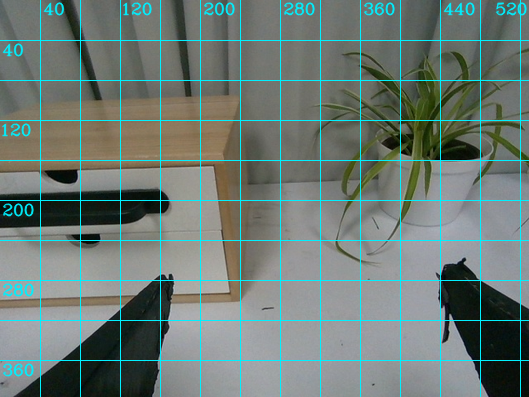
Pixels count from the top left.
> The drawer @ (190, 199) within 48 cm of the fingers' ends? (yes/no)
Yes.
